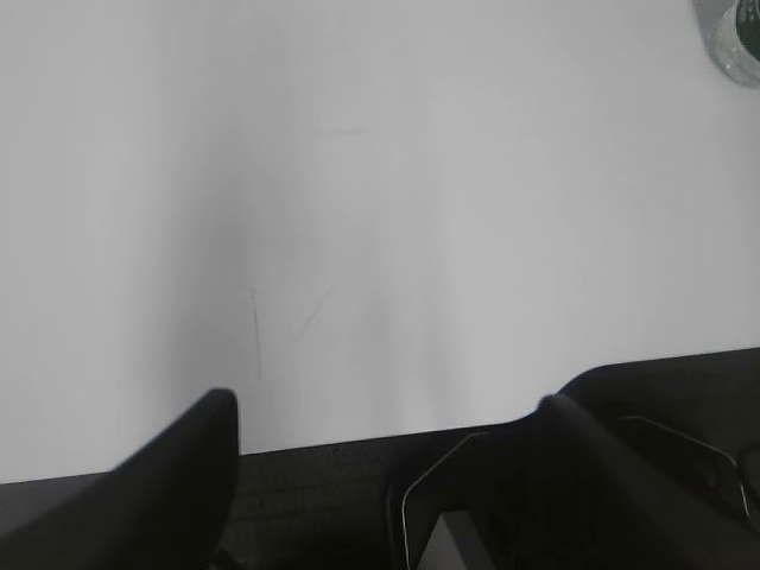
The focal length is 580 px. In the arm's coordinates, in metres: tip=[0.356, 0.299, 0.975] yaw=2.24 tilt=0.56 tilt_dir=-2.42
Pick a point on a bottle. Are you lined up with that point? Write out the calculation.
Bottle: at (734, 42)
Going straight down, the gripper lands at: (398, 393)
Error right in the picture ≈ 0.201 m
Error up in the picture ≈ 0.208 m
Picture right, in the arm's axes = (cos(yaw), sin(yaw)) = (cos(2.24), sin(2.24)) = (-0.620, 0.784)
Picture up, in the arm's axes = (-sin(yaw), cos(yaw)) = (-0.784, -0.620)
Move = error right * picture right + error up * picture up = 0.201 * (-0.620, 0.784) + 0.208 * (-0.784, -0.620) = (-0.288, 0.029) m
New position = tip + move = (0.356, 0.299) + (-0.288, 0.029) = (0.068, 0.328) m
Distance to move = sqrt((-0.288)^2 + 0.029^2) = 0.289 m
Lined up (within 0.02 m)? 0.289 >= 0.02, so no
